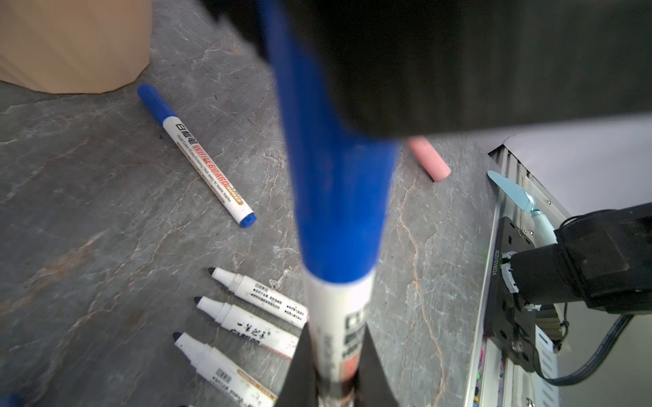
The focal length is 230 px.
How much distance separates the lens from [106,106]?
177 mm

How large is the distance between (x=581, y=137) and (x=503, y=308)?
40.4 cm

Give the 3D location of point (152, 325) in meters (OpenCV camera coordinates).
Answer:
(-0.108, 0.071, 0.138)

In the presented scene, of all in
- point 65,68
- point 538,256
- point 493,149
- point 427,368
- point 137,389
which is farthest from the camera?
point 493,149

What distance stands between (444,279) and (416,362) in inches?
3.63

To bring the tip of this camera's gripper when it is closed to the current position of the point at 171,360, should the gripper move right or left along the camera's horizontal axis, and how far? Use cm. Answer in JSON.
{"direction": "left", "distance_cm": 9.3}

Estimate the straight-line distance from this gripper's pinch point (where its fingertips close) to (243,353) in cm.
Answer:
9.2

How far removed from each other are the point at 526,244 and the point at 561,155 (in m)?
0.26

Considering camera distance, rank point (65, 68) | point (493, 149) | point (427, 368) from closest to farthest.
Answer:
point (65, 68)
point (427, 368)
point (493, 149)

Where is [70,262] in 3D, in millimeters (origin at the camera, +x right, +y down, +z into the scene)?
(-152, 34, 134)

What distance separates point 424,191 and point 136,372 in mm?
315

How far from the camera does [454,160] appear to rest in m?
0.38

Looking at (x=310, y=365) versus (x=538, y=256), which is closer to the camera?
(x=310, y=365)

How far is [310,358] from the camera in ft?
0.20

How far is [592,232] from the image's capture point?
22.4cm

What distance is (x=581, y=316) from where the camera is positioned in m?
0.36

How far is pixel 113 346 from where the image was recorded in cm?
12.8

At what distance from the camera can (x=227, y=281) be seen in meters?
0.16

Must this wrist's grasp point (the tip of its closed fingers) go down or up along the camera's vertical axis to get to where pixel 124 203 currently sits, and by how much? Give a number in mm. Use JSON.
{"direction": "up", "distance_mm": 49}

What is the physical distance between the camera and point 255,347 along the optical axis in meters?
0.16

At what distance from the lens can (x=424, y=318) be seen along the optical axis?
0.23 meters

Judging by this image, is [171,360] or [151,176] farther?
[151,176]

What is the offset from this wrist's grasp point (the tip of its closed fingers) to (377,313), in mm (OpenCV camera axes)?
(43, 45, 113)

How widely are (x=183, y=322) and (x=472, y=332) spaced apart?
274 millimetres

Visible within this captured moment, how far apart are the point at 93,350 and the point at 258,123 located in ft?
0.64

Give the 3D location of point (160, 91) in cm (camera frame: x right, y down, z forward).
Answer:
(-15.1, -9.0, 20.2)

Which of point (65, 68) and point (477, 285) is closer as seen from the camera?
point (65, 68)
